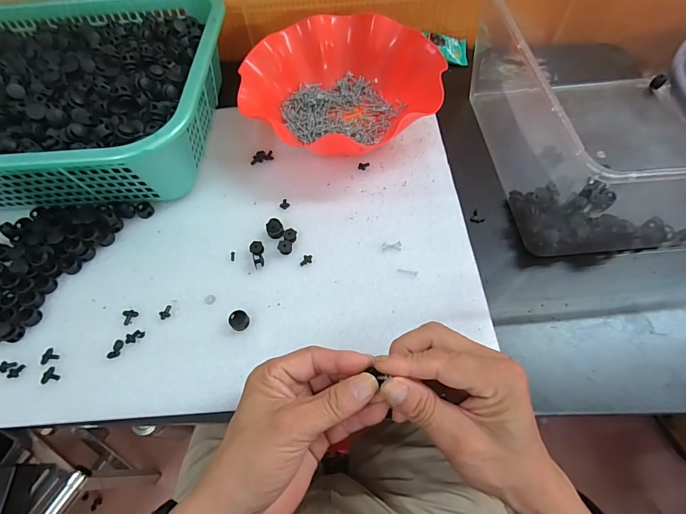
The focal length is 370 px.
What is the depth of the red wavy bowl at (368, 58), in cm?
44.4
